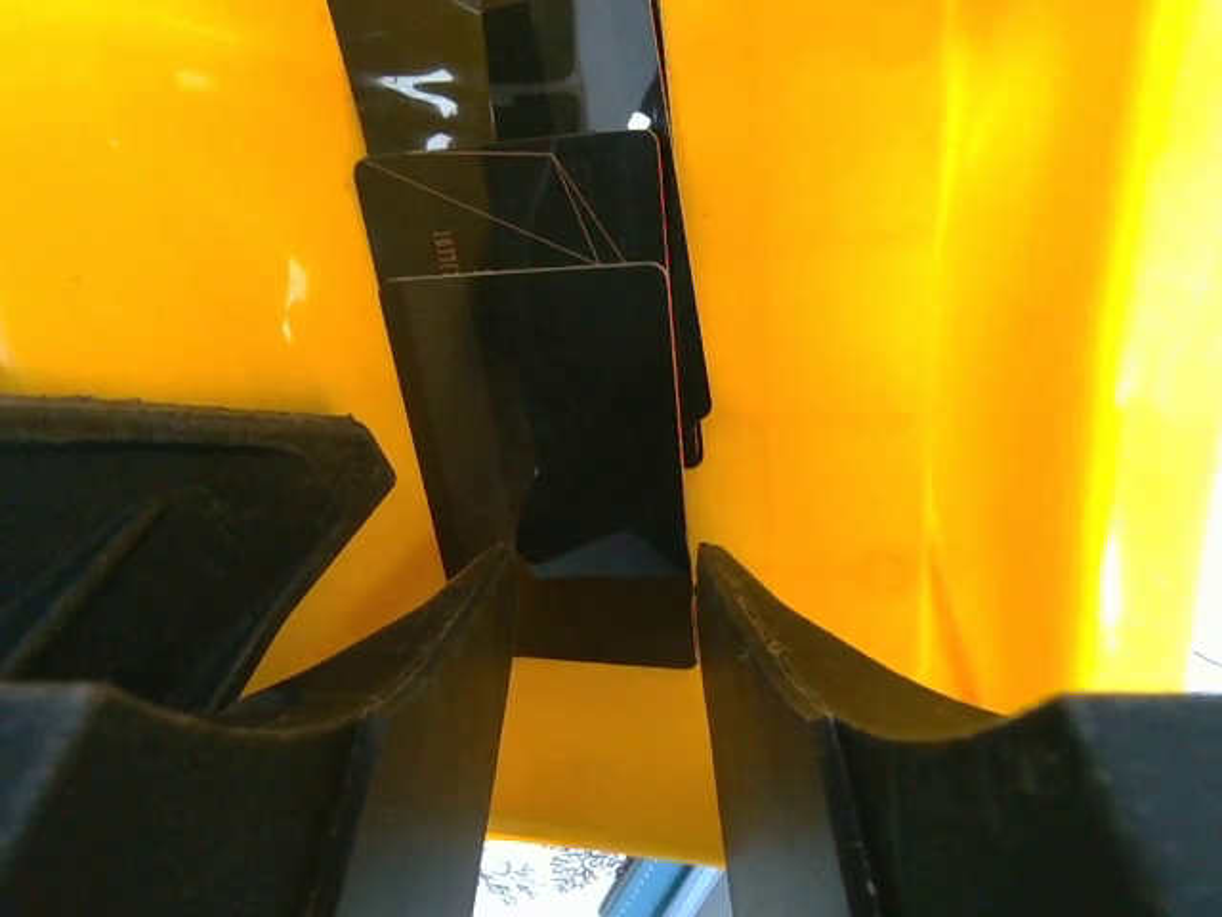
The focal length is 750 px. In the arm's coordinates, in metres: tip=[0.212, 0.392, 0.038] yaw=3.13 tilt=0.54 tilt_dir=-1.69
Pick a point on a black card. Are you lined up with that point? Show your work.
Black card: at (537, 373)
Where the gripper would land: (604, 565)
Gap right in the image: about -0.011 m
Gap up in the image: about 0.040 m
Image right, in the arm's axes = (cos(yaw), sin(yaw)) = (cos(3.13), sin(3.13)) = (-1.000, 0.012)
Image up, in the arm's axes = (-sin(yaw), cos(yaw)) = (-0.012, -1.000)
Move = gap right * image right + gap up * image up = -0.011 * (-1.000, 0.012) + 0.040 * (-0.012, -1.000) = (0.011, -0.040) m
Target = tip + move = (0.212, 0.392) + (0.011, -0.040) = (0.223, 0.352) m
Length of the move = sqrt(0.011^2 + (-0.040)^2) = 0.041 m
Lined up (within 0.02 m)? 0.041 >= 0.02, so no
